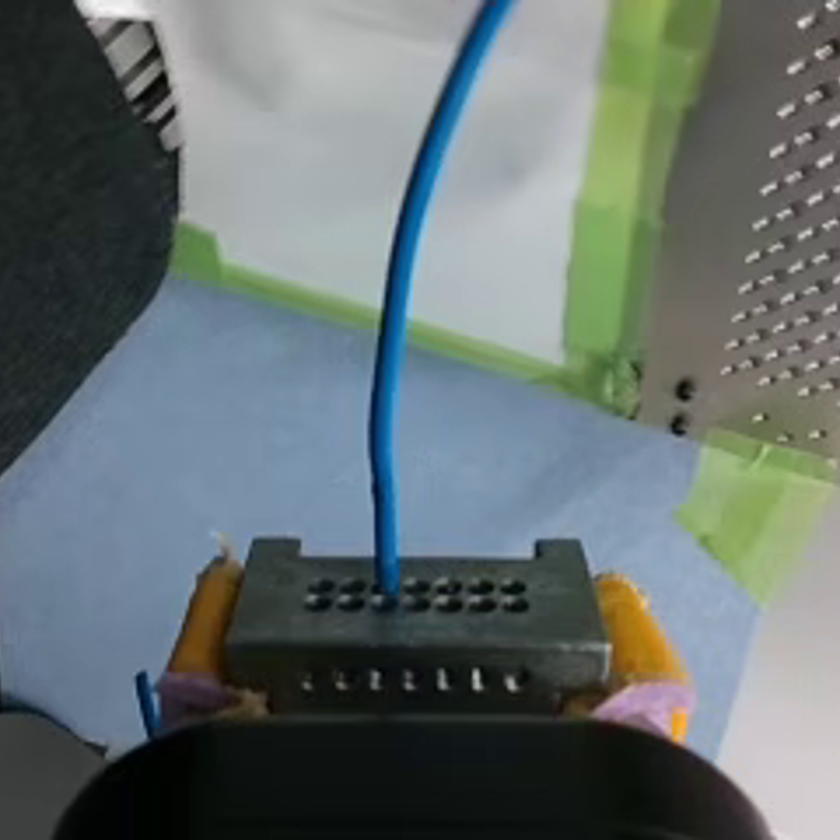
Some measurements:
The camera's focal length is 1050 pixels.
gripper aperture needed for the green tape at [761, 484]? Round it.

7 centimetres

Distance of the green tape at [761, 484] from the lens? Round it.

61 centimetres

